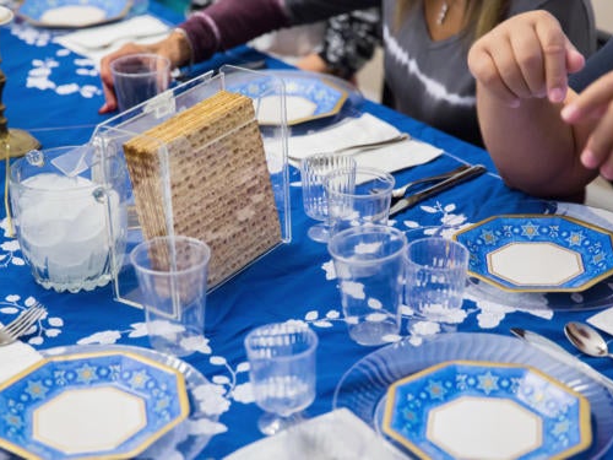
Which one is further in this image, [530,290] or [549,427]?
[530,290]

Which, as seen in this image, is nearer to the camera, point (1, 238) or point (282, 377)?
point (282, 377)

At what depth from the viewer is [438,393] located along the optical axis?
3.13 feet

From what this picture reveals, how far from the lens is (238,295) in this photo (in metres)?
1.15

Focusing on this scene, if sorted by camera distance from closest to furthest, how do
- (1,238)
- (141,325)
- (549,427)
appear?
(549,427) → (141,325) → (1,238)

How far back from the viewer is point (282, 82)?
1.27m

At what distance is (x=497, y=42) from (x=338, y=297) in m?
0.41

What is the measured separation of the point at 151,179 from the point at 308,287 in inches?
10.2

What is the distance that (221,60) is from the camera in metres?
1.95

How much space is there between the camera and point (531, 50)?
3.84 ft

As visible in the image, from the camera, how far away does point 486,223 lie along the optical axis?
50.4 inches

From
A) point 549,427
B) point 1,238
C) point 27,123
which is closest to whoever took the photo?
point 549,427

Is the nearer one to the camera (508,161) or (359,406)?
(359,406)

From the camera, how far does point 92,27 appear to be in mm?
2094

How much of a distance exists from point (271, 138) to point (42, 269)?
507mm

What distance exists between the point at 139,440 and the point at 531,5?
1147 millimetres

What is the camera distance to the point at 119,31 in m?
2.05

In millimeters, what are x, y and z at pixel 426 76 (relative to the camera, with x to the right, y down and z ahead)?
(251, -322, 1860)

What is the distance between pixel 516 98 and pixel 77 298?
670 mm

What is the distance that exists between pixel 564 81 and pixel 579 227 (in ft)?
0.72

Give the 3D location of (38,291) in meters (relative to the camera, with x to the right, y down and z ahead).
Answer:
(-0.35, 0.08, 1.17)

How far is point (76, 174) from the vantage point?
119 centimetres

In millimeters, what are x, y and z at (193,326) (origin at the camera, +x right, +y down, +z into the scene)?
(-135, 115, 1052)
